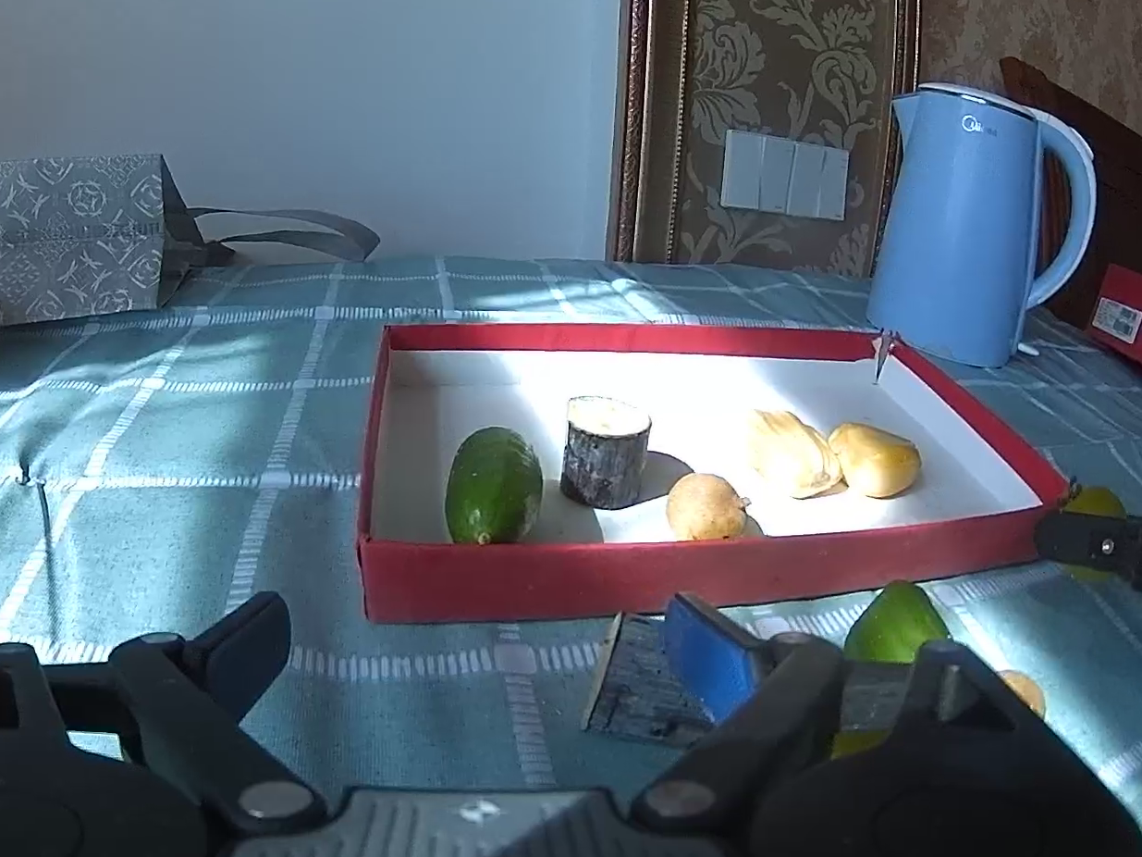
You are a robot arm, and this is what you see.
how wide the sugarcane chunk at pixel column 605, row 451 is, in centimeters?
3.2 cm
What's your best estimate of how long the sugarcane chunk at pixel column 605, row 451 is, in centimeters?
4.6 cm
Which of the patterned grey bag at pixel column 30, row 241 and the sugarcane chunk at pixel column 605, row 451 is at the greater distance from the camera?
the patterned grey bag
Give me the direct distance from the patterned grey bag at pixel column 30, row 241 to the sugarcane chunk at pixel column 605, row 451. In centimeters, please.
44.8 cm
